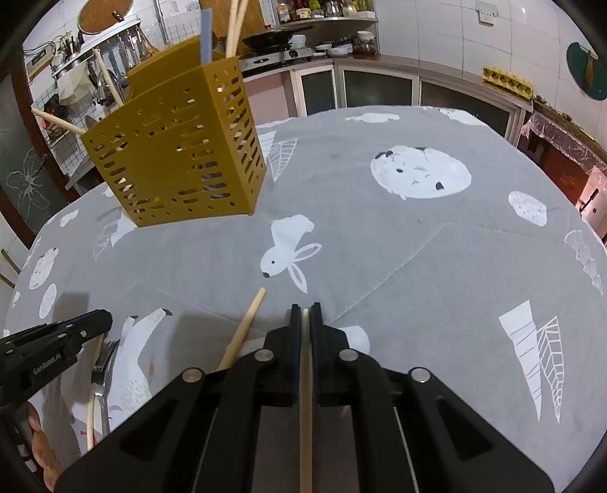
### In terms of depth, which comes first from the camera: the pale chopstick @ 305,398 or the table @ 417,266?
The pale chopstick

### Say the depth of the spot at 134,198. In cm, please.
18.5 cm

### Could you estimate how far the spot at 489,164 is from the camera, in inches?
7.9 in

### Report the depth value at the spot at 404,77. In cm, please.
82.5 cm

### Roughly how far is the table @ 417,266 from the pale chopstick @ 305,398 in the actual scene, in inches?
4.1 in

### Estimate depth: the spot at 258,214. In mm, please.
191 mm

